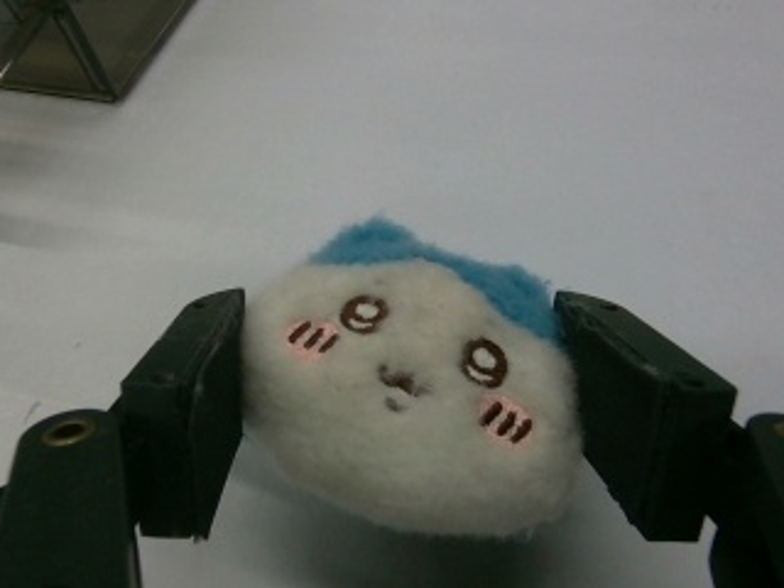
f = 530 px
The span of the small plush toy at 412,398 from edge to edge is 0.054m.
